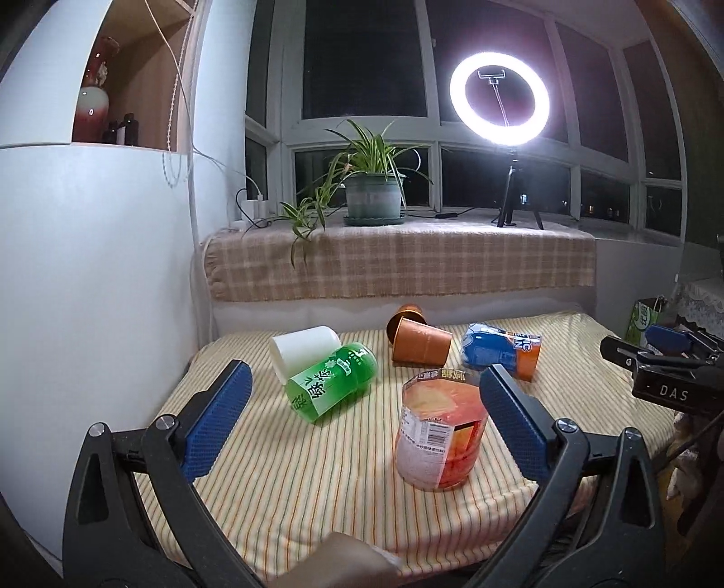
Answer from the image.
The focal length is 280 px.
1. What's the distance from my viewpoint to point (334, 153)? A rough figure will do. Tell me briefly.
It's about 47 in away.
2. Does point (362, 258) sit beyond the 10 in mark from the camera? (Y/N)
Y
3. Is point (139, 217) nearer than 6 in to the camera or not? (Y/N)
N
